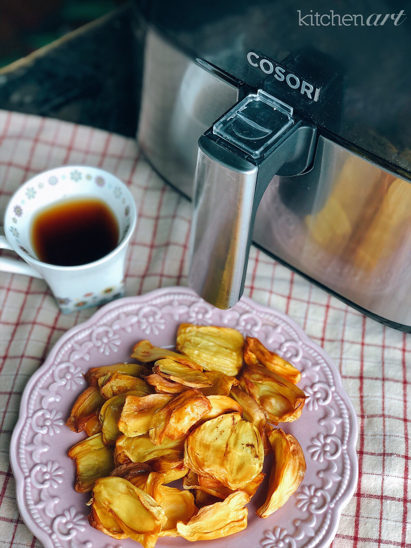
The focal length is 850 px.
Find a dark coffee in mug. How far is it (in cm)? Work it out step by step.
Location: (74, 231)
Edges: (32, 240), (117, 223)
Size in pixels = √((117 − 32)² + (240 − 223)²) = 87 px
Actual size ≈ 5.7 cm
Depth = focal length × actual size ÷ size in pixels = 850 × 5.7 ÷ 87 = 55.7 cm
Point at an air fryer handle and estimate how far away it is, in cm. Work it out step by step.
Location: (239, 188)
Edges: (201, 296), (272, 97)
Size in pixels = √((272 − 201)² + (296 − 97)²) = 211 px
Actual size ≈ 11.4 cm
Depth = focal length × actual size ÷ size in pixels = 850 × 11.4 ÷ 211 = 45.9 cm
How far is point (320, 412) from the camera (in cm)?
51.9
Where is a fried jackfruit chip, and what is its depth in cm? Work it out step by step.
Location: (283, 472)
Edges: (267, 517), (290, 434)
Size in pixels = √((290 − 267)² + (517 − 434)²) = 86 px
Actual size ≈ 4.8 cm
Depth = focal length × actual size ÷ size in pixels = 850 × 4.8 ÷ 86 = 47.4 cm
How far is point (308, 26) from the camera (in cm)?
43.5
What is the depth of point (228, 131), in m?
0.448
